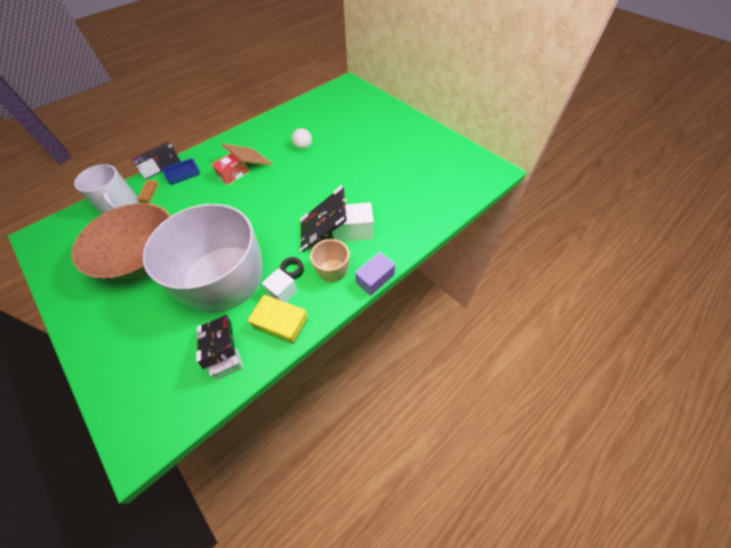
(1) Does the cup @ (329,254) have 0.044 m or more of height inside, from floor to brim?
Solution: Yes
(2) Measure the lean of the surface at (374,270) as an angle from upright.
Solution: Roughly 90 degrees
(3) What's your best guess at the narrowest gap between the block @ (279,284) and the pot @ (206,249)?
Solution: Roughly 0.018 m
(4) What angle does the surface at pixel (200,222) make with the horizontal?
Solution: Roughly 87 degrees
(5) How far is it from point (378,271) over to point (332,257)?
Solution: Roughly 0.127 m
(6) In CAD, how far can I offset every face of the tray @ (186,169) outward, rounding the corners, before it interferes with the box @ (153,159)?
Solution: Roughly 0.014 m
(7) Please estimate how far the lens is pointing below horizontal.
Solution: Roughly 57 degrees
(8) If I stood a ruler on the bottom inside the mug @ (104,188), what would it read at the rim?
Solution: Roughly 0.086 m
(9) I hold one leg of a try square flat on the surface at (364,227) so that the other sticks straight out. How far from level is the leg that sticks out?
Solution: Roughly 2 degrees
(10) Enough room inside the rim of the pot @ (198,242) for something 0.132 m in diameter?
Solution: Yes
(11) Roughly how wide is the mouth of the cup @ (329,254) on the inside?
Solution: Roughly 0.076 m
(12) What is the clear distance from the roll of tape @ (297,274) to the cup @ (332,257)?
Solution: Roughly 0.029 m
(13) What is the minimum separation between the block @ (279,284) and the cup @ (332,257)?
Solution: Roughly 0.051 m
